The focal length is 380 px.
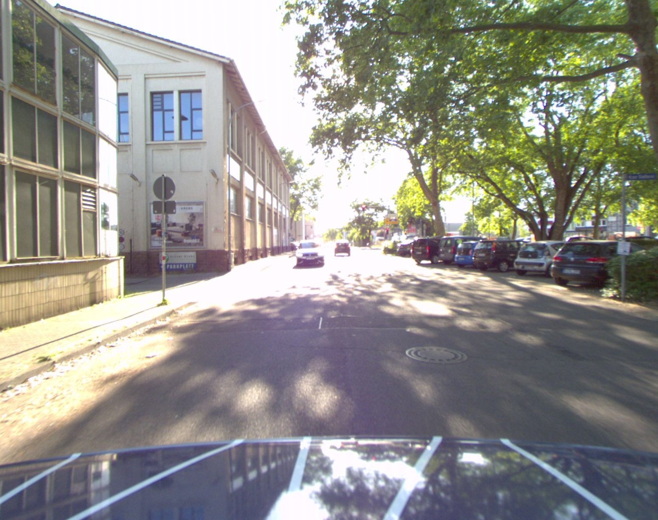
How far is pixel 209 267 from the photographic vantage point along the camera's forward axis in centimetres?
2010

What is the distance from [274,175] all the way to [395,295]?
33366 millimetres

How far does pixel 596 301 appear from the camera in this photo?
1170 cm

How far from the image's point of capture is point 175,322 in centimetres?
856

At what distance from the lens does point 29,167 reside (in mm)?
7301

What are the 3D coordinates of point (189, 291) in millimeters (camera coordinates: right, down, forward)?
(-5121, 1134, 13777)

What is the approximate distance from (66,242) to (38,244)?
4.43 feet

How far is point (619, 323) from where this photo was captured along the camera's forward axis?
8929 mm

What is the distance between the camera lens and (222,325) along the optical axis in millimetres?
8064

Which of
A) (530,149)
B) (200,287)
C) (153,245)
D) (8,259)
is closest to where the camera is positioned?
(8,259)

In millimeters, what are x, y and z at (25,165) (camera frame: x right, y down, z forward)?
(-6089, -1880, 7291)

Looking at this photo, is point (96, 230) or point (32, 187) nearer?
point (32, 187)

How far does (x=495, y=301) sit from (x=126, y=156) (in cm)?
1913

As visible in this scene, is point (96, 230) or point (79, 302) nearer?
point (79, 302)

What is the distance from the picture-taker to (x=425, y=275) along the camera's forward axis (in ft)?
66.1

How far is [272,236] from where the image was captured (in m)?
39.4

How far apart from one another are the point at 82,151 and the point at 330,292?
8.29m

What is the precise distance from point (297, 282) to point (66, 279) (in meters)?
8.98

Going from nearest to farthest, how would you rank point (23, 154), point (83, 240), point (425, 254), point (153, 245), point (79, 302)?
point (23, 154) → point (79, 302) → point (83, 240) → point (153, 245) → point (425, 254)

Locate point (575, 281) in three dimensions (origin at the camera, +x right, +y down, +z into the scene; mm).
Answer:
(7446, 644, 12227)

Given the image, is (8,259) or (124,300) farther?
(124,300)

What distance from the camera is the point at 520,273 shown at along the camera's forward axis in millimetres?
16600

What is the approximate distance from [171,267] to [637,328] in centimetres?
1895
